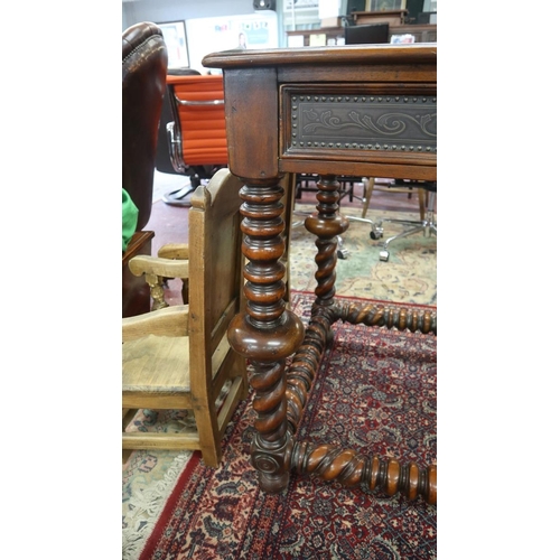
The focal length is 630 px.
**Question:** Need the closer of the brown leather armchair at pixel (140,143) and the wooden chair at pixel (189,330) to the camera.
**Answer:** the wooden chair

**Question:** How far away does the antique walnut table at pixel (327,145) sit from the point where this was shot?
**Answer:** ~1.12 m

